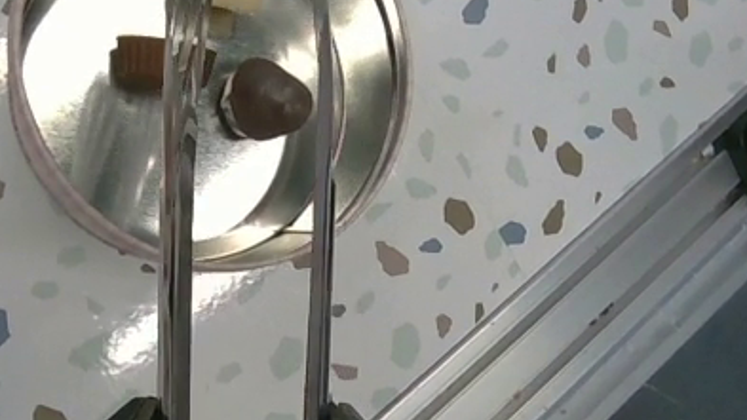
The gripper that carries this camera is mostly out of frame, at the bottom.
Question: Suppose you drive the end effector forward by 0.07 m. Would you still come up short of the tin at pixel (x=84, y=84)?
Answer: Yes.

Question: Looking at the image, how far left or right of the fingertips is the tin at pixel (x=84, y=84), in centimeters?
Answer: Left: 6.5 cm.

